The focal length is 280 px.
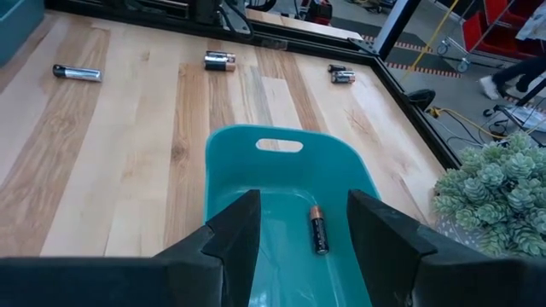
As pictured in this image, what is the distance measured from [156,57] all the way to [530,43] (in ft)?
14.669

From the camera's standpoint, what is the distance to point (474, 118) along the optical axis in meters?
2.567

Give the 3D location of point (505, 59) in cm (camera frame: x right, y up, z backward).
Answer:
(289.9, 121.3, -346.9)

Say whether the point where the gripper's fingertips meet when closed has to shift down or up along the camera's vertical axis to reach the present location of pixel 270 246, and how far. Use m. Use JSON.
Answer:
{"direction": "down", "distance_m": 0.069}

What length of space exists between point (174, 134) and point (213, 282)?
298mm

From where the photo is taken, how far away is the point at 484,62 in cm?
351.0

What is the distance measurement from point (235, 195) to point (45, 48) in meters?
0.334

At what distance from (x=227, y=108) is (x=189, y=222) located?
0.180 m

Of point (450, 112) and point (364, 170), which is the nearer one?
point (364, 170)

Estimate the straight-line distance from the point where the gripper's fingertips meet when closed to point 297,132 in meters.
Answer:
0.162

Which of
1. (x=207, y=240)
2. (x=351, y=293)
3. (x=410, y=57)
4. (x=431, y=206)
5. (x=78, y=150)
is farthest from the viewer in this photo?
(x=410, y=57)

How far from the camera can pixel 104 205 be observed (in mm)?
247

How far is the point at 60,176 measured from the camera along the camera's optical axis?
0.254m

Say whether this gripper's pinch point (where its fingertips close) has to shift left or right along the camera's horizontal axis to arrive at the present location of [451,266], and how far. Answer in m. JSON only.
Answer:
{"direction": "right", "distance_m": 0.022}

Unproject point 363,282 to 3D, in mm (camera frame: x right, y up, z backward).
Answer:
(74, -109, -234)

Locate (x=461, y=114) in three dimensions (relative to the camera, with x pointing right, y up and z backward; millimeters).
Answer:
(1728, 376, -2556)

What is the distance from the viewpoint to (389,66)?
273.8cm

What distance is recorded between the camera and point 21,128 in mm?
277

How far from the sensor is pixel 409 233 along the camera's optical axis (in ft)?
0.225

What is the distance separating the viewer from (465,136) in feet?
7.605

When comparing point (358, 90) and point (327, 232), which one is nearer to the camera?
point (327, 232)

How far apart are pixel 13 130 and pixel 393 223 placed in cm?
35.6

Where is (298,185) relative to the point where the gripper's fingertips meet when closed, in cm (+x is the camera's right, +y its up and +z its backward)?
(1.4, -1.5, -19.9)

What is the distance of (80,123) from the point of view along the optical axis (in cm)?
30.1

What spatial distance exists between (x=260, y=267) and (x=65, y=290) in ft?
0.746

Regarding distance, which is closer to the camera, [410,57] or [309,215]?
[309,215]

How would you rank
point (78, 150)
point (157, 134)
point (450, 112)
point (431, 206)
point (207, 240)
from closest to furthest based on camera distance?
1. point (207, 240)
2. point (78, 150)
3. point (157, 134)
4. point (431, 206)
5. point (450, 112)
